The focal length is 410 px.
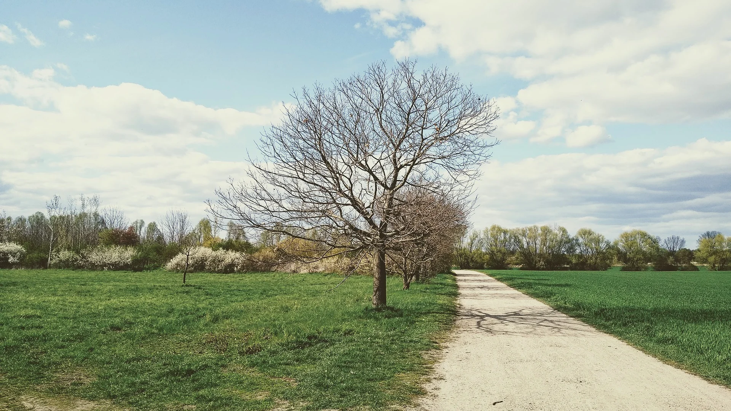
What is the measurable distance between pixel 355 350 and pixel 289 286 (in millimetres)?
16867

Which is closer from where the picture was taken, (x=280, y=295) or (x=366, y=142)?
(x=366, y=142)

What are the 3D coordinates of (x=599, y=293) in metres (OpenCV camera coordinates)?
(13.12, 4.97, 22.77)

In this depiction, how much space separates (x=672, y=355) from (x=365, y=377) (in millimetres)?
7117

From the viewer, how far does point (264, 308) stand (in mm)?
15281

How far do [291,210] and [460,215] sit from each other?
6.65m

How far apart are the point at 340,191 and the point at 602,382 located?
795cm

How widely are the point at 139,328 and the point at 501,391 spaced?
33.2 ft

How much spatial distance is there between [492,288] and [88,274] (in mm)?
29966

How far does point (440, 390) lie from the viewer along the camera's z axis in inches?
256

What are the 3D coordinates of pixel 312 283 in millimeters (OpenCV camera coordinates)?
(-3586, 5283, 27406)

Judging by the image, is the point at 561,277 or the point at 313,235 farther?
the point at 561,277

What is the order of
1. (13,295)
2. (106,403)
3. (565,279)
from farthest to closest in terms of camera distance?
1. (565,279)
2. (13,295)
3. (106,403)

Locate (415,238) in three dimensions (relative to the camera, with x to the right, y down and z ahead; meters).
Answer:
(1.49, 0.98, 12.18)

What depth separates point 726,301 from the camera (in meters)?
22.2

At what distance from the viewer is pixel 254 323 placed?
11.9 meters

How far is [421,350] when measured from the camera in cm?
920

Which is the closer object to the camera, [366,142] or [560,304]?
[366,142]

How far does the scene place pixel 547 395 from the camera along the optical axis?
20.8ft

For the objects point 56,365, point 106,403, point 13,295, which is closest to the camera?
point 106,403

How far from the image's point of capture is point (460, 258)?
78.2 meters

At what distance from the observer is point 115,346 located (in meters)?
9.92

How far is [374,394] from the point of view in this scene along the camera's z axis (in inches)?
245
